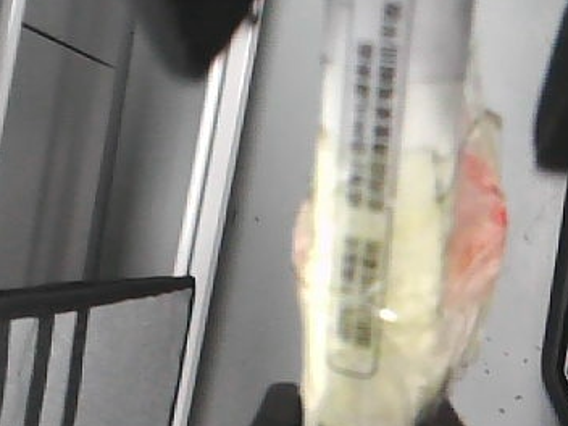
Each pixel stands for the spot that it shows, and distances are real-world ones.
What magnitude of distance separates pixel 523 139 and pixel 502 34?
0.449 feet

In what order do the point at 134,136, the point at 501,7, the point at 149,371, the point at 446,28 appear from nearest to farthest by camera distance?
the point at 446,28 < the point at 149,371 < the point at 501,7 < the point at 134,136

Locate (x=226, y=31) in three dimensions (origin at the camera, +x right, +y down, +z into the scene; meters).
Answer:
(-0.006, -0.019, 0.086)

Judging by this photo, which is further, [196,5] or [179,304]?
[179,304]

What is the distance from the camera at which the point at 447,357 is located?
8.6 centimetres

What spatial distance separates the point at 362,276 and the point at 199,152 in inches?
21.73

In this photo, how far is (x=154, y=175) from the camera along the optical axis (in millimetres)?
1068

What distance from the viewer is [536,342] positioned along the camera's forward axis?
95.6cm

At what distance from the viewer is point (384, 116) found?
6.8 centimetres

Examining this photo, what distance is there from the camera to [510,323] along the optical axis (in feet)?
3.17

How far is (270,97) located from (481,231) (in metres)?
0.97

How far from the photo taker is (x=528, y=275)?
962mm

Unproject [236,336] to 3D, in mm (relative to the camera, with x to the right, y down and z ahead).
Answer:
(-61, 160, 1037)

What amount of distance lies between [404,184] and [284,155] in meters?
0.97

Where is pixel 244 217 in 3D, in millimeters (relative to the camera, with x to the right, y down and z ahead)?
(-51, 5, 1045)

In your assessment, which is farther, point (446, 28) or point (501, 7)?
point (501, 7)

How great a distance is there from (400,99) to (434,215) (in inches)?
0.49

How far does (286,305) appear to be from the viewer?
102.4 centimetres

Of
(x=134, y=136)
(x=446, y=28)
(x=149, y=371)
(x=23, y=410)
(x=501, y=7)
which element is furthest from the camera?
(x=134, y=136)

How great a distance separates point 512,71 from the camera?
3.238 ft

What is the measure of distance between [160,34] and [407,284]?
0.113ft

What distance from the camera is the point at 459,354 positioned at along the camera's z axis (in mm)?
89

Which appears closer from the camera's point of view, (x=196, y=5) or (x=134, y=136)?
(x=196, y=5)
